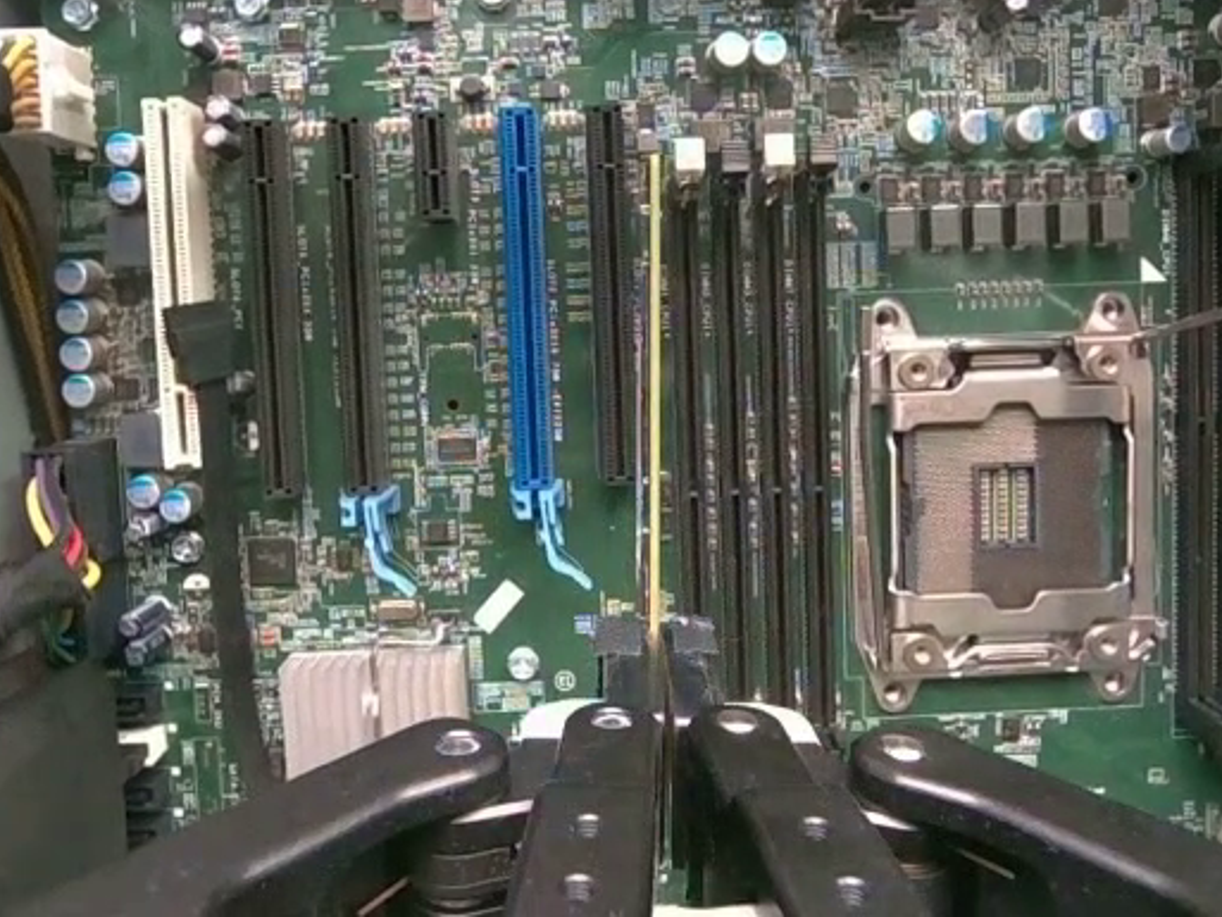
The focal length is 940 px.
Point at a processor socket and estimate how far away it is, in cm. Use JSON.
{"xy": [999, 503], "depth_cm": 23.2}
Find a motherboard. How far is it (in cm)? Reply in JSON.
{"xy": [439, 489], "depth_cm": 23.3}
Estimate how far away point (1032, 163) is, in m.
0.229
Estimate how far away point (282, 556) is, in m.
0.233
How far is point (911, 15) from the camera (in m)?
0.216
